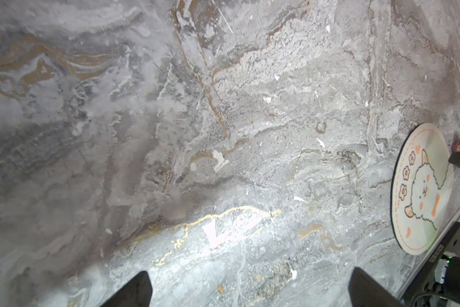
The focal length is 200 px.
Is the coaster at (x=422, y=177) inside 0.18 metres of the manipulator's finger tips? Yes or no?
No
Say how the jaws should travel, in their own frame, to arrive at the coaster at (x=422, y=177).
Right 0.249 metres, then down 0.059 metres, then forward 0.186 metres
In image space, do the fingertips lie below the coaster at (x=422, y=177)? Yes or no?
Yes
